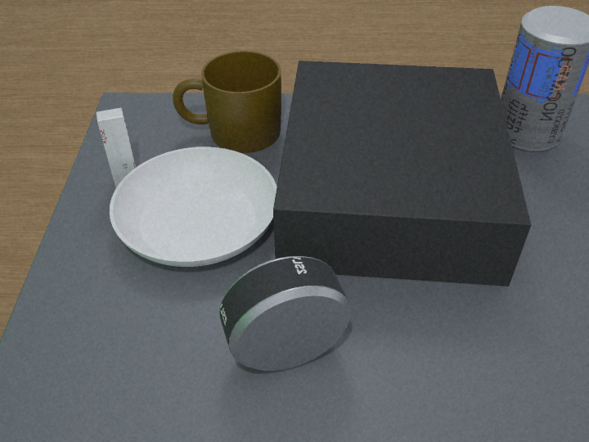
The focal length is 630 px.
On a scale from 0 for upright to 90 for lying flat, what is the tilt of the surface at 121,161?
0°
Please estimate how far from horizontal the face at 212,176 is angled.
35°
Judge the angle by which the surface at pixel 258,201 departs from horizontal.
38°
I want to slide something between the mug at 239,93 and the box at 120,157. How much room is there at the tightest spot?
68 mm
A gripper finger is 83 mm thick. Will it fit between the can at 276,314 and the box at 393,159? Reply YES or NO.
NO
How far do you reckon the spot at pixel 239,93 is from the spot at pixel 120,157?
120 mm
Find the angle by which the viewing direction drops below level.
45°
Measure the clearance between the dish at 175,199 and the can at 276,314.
65 mm
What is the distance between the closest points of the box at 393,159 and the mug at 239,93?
15 mm
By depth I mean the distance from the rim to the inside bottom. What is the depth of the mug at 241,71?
65 mm
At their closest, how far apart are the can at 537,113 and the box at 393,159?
14 mm
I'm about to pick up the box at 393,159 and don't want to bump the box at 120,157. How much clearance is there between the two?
139 mm
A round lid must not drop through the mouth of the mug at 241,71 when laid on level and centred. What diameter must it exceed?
70 mm
